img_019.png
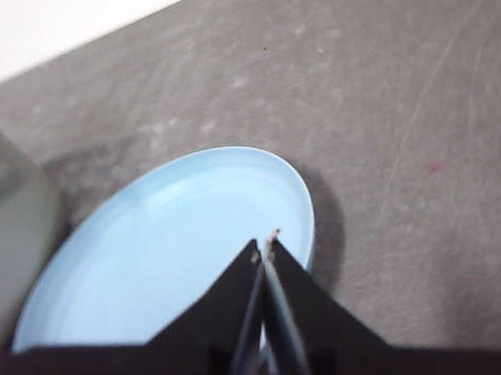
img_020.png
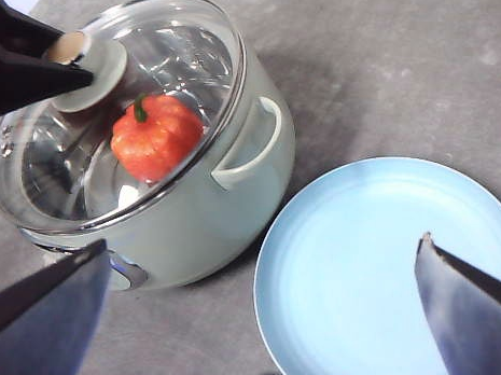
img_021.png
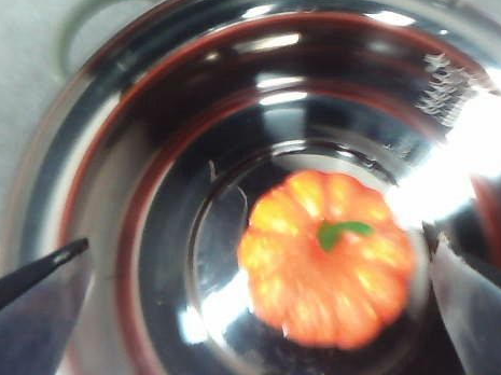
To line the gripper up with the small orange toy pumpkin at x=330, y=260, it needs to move 27 mm to the right.
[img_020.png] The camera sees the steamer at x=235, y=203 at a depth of 367 mm.
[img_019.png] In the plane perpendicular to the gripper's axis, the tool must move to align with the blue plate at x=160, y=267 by 68 mm to the left and 110 mm down.
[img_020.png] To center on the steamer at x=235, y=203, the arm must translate left.
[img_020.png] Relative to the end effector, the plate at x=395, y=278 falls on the right.
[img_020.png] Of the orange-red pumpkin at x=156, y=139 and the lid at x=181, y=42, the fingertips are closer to the orange-red pumpkin.
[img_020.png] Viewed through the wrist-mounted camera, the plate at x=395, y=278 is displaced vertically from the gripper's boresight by 146 mm down.
